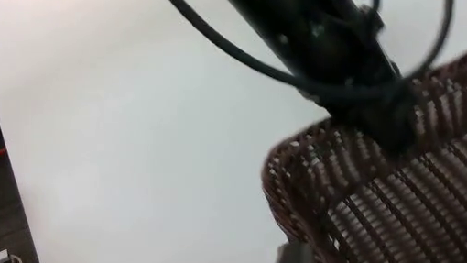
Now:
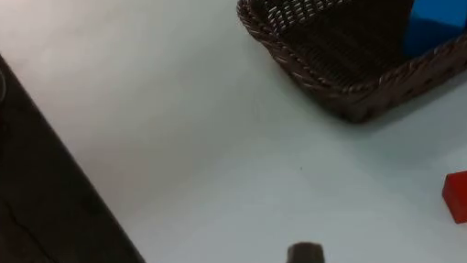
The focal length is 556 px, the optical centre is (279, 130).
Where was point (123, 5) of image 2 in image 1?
[169, 121]
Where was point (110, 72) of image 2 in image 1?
[136, 236]
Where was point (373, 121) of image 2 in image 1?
out of view
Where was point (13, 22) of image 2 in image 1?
[39, 123]
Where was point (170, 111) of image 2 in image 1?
out of view
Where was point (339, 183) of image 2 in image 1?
out of view
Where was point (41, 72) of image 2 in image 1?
[58, 218]
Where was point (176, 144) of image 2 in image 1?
out of view
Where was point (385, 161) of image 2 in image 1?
out of view
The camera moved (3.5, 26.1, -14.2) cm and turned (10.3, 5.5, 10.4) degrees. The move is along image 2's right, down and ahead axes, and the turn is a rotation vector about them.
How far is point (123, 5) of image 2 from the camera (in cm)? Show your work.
Match in image 1: (169, 121)
Lens distortion: small
Without the rotation = (169, 121) rotated by (-10.3, -5.5, -10.4) degrees = (120, 248)
Shift in y = 248 − 5 = 243 px
Pixels from centre = 248 − 130 = 118 px
Depth = (focal length × move down − pixels from centre × move ahead) ÷ shift = (556 × 26.1 − 118 × (-14.2)) ÷ 243 = (14511.6 − (-1675.6)) ÷ 243 = 16187.2 ÷ 243 = 66.6 cm
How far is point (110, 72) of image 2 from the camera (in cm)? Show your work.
Match in image 1: (136, 236)
Lens distortion: small
Without the rotation = (136, 236) rotated by (-10.3, -5.5, -10.4) degrees = (101, 381)
Shift in y = 381 − 72 = 309 px
Pixels from centre = 381 − 130 = 251 px
Depth = (focal length × move down − pixels from centre × move ahead) ÷ shift = (556 × 26.1 − 251 × (-14.2)) ÷ 309 = (14511.6 − (-3564.2)) ÷ 309 = 18075.8 ÷ 309 = 58.5 cm
